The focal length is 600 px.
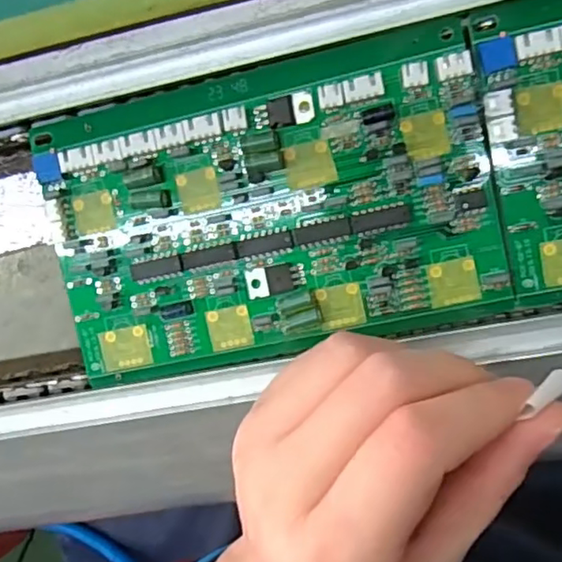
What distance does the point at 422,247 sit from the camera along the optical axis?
0.206 meters

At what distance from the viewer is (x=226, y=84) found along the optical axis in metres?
0.206

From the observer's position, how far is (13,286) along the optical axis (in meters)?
0.339

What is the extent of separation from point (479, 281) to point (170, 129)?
11.7 cm

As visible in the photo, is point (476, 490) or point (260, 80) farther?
point (260, 80)

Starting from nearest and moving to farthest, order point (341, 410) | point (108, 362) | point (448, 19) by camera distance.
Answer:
point (341, 410), point (448, 19), point (108, 362)

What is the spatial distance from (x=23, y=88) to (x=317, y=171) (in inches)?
4.23

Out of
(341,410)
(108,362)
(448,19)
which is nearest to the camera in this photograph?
(341,410)

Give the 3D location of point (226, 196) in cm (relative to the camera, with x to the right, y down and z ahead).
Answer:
(-1.9, -2.9, 20.9)

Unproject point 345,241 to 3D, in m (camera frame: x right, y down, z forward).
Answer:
(0.022, -0.014, 0.208)

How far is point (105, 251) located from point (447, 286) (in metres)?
0.120

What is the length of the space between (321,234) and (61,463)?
12.8 cm

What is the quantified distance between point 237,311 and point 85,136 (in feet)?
0.272

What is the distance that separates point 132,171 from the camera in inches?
8.25

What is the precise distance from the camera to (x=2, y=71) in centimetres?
20.4

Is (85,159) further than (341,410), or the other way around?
(85,159)

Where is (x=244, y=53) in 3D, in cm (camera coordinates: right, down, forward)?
(-1.2, -7.6, 19.9)

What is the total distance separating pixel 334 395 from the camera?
15.2cm

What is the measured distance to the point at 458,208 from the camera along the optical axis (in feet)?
0.666

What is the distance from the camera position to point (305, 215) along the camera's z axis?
20.8cm

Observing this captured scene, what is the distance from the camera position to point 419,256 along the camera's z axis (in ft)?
0.677

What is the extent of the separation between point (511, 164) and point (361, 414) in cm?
10.4

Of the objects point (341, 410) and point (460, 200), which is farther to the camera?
point (460, 200)
